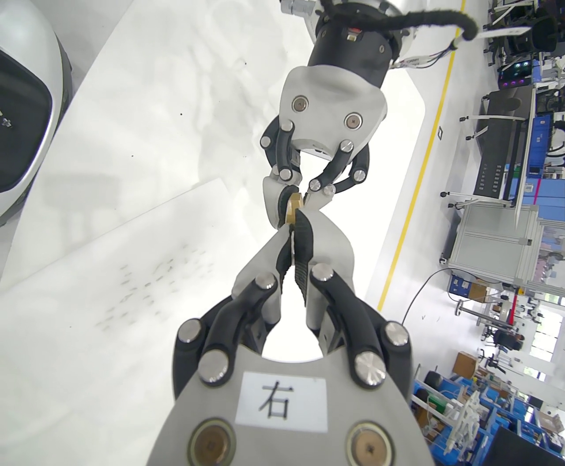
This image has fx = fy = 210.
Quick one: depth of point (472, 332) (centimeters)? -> It's roughly 458.1 centimeters from the lens.
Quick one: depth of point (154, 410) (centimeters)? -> It's roughly 27.1 centimeters from the lens.
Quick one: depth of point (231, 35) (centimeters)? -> It's roughly 26.7 centimeters from the lens.
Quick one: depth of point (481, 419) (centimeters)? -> It's roughly 323.6 centimeters from the lens.
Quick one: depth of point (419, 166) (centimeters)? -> It's roughly 207.7 centimeters from the lens.
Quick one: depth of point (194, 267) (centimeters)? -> It's roughly 28.2 centimeters from the lens.
